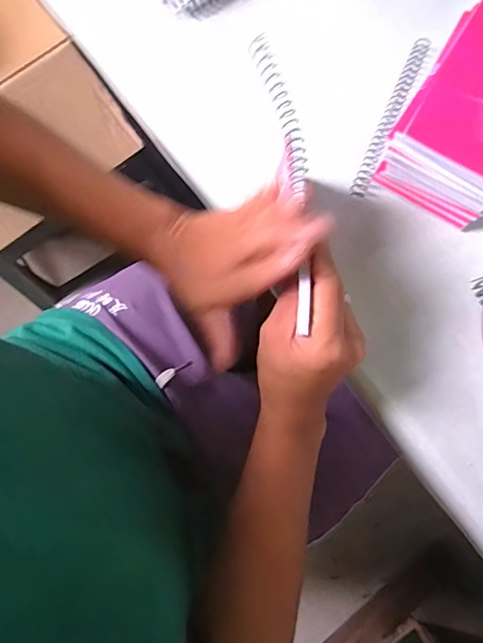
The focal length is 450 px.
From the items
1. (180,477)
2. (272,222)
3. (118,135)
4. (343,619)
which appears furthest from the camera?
(343,619)

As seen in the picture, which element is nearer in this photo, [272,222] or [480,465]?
[272,222]

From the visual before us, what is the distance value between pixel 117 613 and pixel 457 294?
28.8 centimetres

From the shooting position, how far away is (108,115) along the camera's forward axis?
548 mm

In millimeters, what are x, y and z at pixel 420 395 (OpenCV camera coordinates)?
(129, 52, 320)

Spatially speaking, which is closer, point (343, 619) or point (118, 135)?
point (118, 135)

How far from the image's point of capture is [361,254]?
0.34 metres

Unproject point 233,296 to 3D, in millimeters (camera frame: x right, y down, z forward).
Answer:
(-4, -18, 301)

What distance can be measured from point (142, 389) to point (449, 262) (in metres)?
0.29

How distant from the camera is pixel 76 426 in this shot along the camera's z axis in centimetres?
28.0

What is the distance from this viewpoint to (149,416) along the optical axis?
0.37 meters

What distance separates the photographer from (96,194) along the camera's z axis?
1.032 feet

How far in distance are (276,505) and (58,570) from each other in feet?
0.46

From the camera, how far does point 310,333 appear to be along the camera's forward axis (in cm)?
26.0

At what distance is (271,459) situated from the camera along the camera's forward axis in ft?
1.01

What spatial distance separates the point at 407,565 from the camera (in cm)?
104.8

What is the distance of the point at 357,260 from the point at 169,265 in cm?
14.1

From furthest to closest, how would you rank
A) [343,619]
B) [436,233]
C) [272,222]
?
[343,619] → [436,233] → [272,222]

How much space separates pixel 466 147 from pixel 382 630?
979 mm

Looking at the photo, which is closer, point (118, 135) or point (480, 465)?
point (480, 465)

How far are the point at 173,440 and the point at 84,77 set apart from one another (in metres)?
0.43

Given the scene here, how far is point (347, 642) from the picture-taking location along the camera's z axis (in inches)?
38.51

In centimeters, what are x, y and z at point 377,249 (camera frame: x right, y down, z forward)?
(10.6, -5.6, 33.9)
